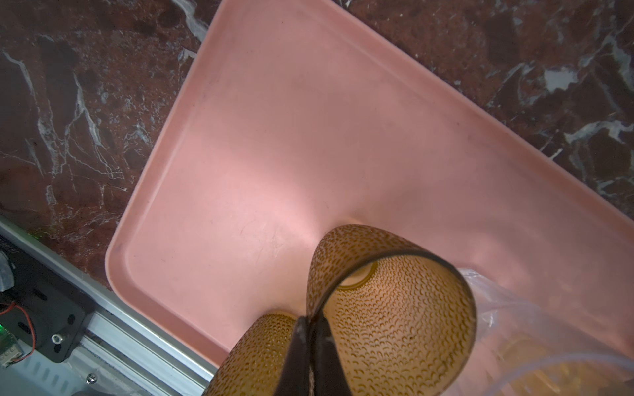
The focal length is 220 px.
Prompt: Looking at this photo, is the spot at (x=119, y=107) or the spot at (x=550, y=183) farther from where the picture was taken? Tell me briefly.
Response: Probably the spot at (x=119, y=107).

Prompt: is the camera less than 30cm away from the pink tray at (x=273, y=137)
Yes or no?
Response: Yes

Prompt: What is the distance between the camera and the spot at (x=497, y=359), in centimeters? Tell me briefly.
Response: It's roughly 18.2cm from the lens.

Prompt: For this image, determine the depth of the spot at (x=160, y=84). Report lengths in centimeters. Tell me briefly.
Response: 17.7cm.

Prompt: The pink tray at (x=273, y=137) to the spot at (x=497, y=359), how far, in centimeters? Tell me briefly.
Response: Estimated: 24.7cm.

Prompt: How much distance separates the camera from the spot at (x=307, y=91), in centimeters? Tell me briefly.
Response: It's 16.5cm away.

